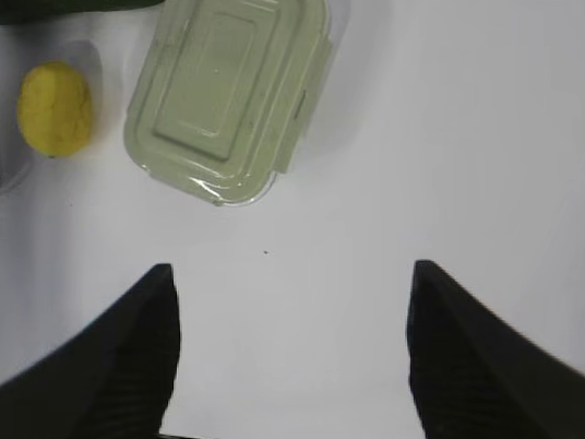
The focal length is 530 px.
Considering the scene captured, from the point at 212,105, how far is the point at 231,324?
0.499ft

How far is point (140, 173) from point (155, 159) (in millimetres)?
77

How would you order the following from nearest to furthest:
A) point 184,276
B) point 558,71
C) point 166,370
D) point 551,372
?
point 551,372, point 166,370, point 558,71, point 184,276

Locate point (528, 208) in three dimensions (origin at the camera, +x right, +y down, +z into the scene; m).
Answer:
(0.139, -0.007, 0.317)

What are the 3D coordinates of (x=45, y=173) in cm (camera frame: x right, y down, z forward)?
(-19.1, -3.6, 41.6)

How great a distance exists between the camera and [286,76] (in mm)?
300

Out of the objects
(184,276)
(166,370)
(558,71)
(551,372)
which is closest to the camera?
(551,372)

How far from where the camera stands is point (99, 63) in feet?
1.31

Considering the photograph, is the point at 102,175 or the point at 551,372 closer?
the point at 551,372

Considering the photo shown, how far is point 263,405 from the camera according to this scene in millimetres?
367

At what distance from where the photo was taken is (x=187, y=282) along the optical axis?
382 millimetres

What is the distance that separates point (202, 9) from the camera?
0.31 metres

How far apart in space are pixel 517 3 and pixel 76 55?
1.029ft

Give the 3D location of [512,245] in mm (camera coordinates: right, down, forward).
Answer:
(130, 15, 320)

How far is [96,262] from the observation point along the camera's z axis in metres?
0.40

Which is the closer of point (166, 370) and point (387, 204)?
point (166, 370)

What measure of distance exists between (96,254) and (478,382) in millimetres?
365

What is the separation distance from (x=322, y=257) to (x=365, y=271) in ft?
0.10

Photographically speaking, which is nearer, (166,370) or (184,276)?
(166,370)

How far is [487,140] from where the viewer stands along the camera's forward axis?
323 millimetres

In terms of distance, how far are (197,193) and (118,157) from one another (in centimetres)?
11.0

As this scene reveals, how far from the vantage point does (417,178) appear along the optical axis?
0.34 meters

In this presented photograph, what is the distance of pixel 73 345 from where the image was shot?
3.37 inches
